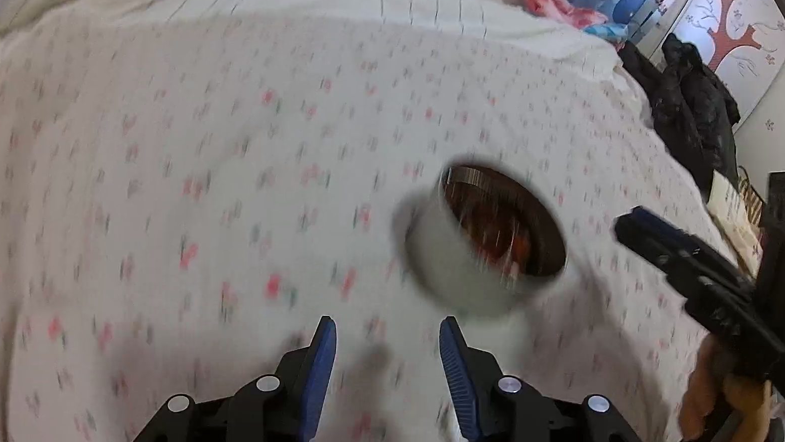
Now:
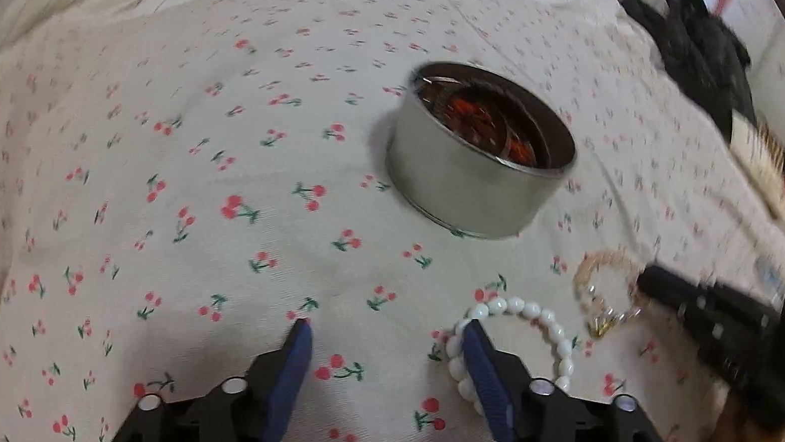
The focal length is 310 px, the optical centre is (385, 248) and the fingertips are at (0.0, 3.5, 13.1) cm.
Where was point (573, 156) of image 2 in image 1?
[564, 260]
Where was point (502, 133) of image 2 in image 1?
[508, 234]
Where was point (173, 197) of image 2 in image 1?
[204, 267]
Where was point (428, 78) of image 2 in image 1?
[454, 179]
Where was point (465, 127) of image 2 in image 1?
[476, 225]
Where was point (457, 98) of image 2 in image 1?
[479, 206]
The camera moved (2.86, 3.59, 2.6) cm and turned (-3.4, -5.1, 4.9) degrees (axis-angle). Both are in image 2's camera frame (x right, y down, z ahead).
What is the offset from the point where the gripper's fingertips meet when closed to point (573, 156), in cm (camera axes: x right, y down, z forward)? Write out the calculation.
Same point in image 1: (564, 260)
Lens distortion: too large to triangulate
Depth by eye ≈ 13.4 cm
Right of the camera ≈ 9.8 cm
Down from the camera ≈ -4.7 cm
Offset = (right, down, depth) − fingertips = (9.8, -4.7, 13.4) − (0.0, 3.5, 13.1) = (9.8, -8.2, 0.3) cm
Between the fingers? no
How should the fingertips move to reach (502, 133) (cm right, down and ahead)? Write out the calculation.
Same point in image 1: (508, 234)
Lens distortion: too large to triangulate
Depth by eye ≈ 16.4 cm
Right of the camera ≈ 6.9 cm
Down from the camera ≈ -6.7 cm
Offset = (right, down, depth) − fingertips = (6.9, -6.7, 16.4) − (0.0, 3.5, 13.1) = (6.9, -10.2, 3.3) cm
Between the fingers? no
